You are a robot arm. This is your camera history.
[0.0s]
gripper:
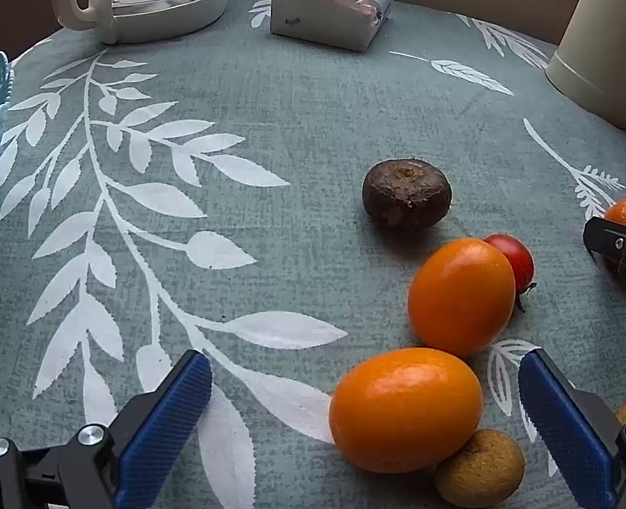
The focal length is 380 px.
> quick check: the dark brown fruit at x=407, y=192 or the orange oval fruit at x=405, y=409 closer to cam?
the orange oval fruit
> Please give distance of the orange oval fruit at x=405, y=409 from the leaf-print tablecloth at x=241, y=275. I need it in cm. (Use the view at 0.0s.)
approx. 8.3 cm
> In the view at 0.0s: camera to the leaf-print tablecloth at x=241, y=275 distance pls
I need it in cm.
approx. 14.8 cm
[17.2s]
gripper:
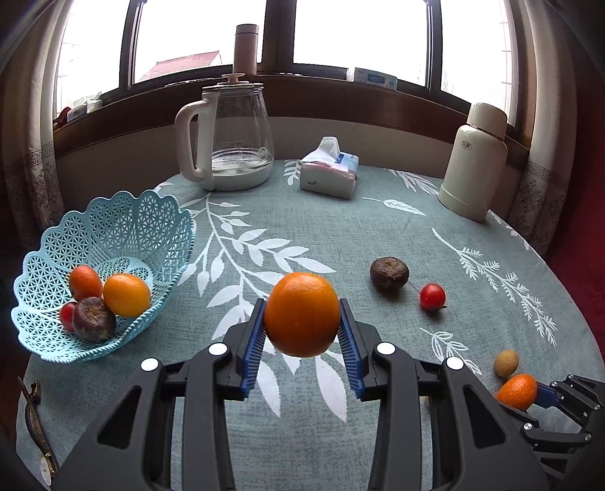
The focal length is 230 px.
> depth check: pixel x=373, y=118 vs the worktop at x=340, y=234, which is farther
pixel x=373, y=118
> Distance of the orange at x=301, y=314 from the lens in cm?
approx. 9.6 cm
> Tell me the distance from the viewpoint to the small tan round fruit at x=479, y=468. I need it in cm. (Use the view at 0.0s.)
approx. 8.9 cm
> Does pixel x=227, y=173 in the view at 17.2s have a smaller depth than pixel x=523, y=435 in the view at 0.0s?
no
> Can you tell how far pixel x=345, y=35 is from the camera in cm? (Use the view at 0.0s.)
approx. 28.6 cm
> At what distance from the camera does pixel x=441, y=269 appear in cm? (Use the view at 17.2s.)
approx. 24.9 cm
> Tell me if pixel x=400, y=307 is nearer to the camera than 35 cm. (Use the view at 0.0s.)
yes
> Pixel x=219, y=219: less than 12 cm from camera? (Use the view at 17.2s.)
no
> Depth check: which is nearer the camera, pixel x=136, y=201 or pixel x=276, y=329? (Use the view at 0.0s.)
pixel x=276, y=329
